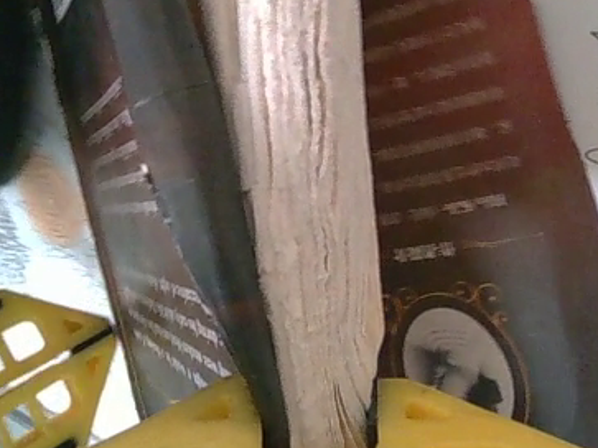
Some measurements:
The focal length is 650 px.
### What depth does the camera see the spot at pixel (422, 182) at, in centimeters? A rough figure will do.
15 centimeters.

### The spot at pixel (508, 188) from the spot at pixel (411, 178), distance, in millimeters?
About 23 millimeters.

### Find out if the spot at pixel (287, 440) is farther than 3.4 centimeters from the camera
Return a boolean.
true

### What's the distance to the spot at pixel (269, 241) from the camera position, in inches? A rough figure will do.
The camera is 3 inches from the spot at pixel (269, 241).

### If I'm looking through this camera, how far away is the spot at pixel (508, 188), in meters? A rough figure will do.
The spot at pixel (508, 188) sits about 0.14 meters away.

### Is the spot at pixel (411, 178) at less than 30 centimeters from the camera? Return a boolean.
true

